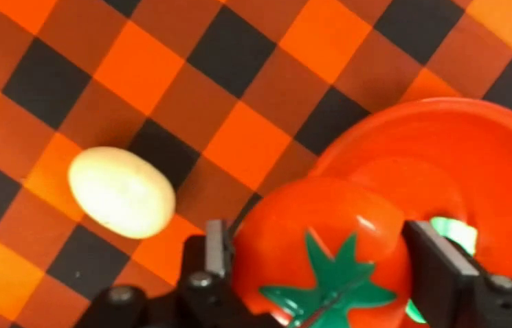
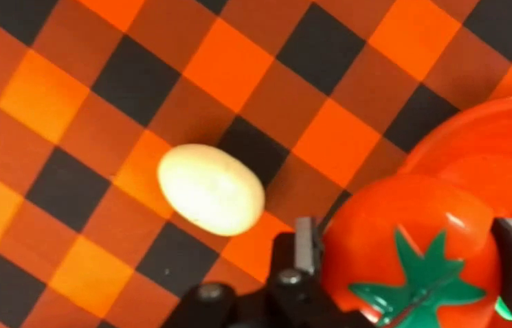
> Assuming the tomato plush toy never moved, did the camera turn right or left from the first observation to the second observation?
Left.
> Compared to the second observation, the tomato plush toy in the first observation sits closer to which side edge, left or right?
Left.
